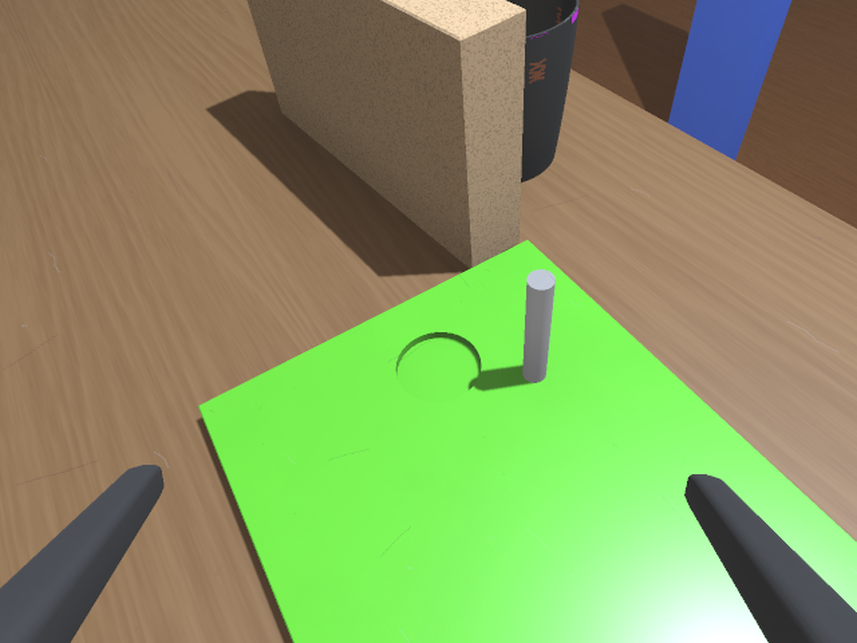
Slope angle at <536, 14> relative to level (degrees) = 88
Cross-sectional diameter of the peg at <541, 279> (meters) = 0.01
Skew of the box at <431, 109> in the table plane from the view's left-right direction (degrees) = 53
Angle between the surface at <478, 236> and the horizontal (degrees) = 90
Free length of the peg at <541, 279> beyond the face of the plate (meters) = 0.06
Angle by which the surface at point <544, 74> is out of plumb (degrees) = 3
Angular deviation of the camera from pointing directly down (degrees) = 40
